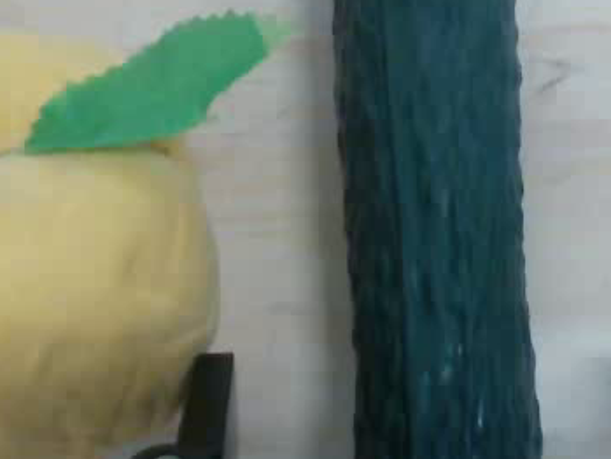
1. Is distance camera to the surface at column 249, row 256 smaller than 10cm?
No.
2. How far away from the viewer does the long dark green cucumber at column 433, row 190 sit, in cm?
20.0cm.
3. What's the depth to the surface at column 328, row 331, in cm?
22.6cm.
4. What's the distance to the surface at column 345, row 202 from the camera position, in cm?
21.5cm.
